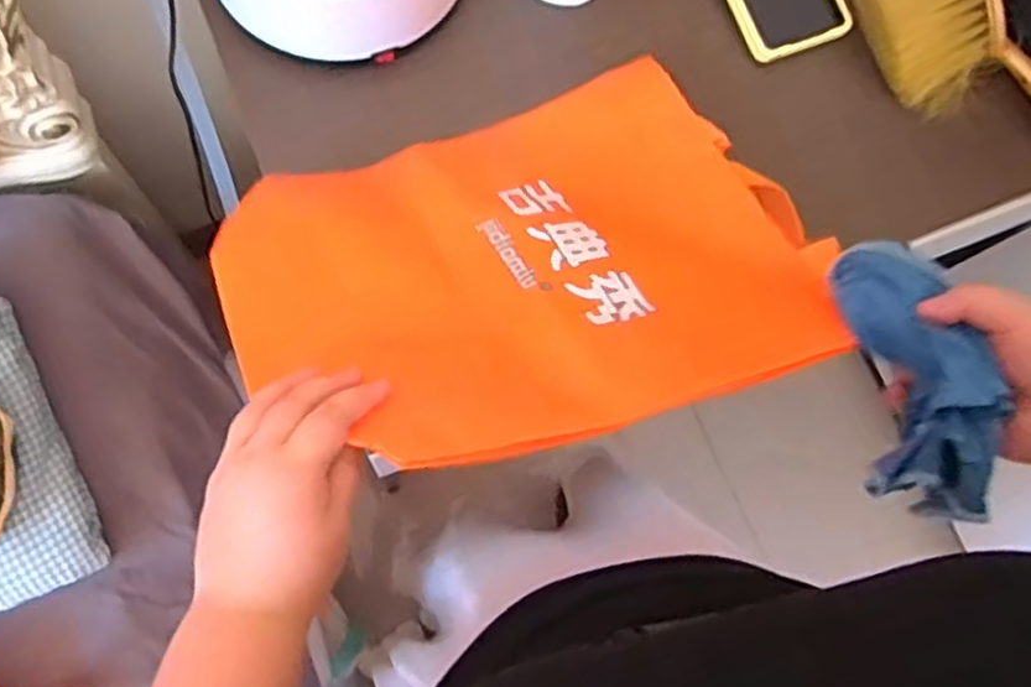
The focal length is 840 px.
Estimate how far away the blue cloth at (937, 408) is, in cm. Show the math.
Endpoints: (903, 244), (953, 521)
Actual size ≈ 15.7 cm
Size in the image = √((953 - 903)² + (521 - 244)²) = 281 px
Depth = focal length × actual size / size in the image = 840 × 15.7 / 281 = 46.9 cm
